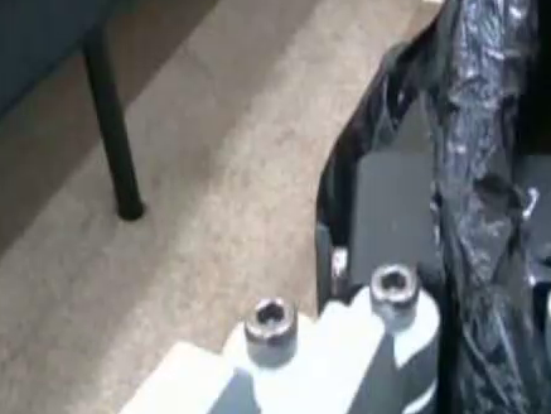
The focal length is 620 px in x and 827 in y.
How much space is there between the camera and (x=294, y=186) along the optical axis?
72.6cm

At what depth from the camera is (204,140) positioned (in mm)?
788

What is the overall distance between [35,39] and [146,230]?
23.0 cm

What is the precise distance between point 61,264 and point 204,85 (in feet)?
0.892

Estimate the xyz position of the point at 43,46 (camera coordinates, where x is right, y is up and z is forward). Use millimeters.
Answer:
(-177, 96, 518)

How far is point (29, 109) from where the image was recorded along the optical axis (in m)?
0.846

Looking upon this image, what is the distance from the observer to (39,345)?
62.1 centimetres

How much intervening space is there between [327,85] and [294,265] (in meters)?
0.260

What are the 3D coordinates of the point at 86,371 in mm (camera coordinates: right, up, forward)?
(-163, -108, 599)

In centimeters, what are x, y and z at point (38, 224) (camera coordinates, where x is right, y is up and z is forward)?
(-24.5, -1.1, 71.7)

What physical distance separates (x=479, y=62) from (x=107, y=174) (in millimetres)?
691

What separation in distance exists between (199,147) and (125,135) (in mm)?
122

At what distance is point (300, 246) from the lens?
0.667m

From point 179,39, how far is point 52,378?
44.5cm

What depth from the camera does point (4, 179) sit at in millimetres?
763

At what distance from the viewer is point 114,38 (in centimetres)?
93.9

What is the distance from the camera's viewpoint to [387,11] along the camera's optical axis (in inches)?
37.52

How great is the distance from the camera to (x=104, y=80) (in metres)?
0.636

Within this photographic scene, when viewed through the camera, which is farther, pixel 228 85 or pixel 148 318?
pixel 228 85
